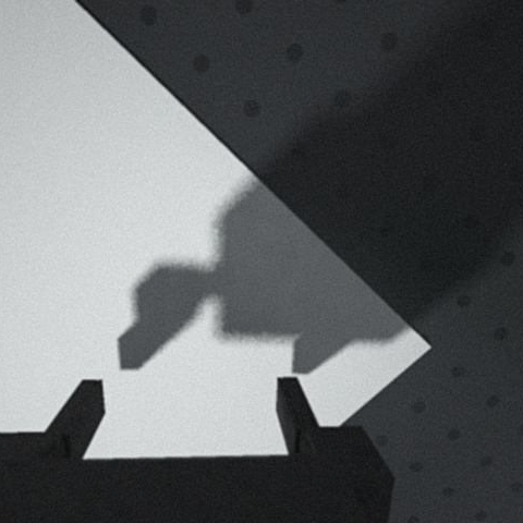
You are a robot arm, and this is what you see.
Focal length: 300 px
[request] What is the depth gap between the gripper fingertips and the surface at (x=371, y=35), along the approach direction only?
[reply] It's 14 mm.
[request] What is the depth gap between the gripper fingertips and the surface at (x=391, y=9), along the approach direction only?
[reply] It's 13 mm.
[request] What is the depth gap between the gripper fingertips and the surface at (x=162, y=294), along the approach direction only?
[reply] It's 15 mm.
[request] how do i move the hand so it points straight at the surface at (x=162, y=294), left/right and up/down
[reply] About 12 mm left and 38 mm up.
